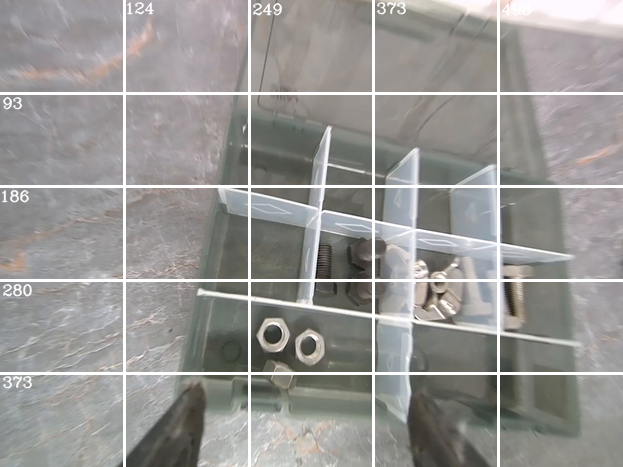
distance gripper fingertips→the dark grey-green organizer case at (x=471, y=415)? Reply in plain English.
20.2 centimetres in a straight line.
